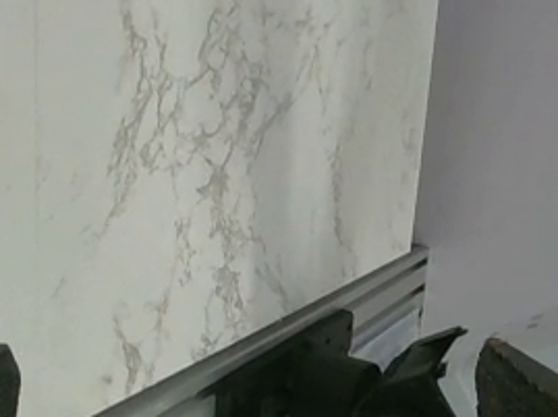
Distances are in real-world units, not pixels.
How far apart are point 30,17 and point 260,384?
12.45 inches

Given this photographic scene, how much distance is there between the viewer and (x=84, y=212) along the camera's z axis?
40.0 centimetres

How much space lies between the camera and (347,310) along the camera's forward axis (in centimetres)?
69.7

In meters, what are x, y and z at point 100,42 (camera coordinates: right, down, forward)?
(-0.086, -0.079, 0.393)

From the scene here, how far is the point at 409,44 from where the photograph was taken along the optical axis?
74.5 cm

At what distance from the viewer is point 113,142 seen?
412mm

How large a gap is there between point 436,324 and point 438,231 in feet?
0.35

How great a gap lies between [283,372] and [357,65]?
249mm

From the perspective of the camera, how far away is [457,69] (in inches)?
32.74

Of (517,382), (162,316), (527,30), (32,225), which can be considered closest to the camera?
(517,382)

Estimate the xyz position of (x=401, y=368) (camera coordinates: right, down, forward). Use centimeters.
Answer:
(8.4, 11.1, 56.1)

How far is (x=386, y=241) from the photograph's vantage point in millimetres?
775

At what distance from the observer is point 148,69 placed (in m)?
0.43

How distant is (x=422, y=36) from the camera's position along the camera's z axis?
2.517 ft

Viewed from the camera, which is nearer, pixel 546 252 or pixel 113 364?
pixel 113 364

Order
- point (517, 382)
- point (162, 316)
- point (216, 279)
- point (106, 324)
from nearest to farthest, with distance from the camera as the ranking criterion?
point (517, 382) < point (106, 324) < point (162, 316) < point (216, 279)

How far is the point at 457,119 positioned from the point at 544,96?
8.8 cm

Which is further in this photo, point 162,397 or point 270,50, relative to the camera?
point 270,50

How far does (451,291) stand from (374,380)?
1.037 feet

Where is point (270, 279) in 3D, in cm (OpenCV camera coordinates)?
(-0.6, 5.1, 58.4)

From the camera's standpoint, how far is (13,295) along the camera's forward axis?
1.204 feet

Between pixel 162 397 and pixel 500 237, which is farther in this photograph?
pixel 500 237

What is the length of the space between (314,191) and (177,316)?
0.589 feet
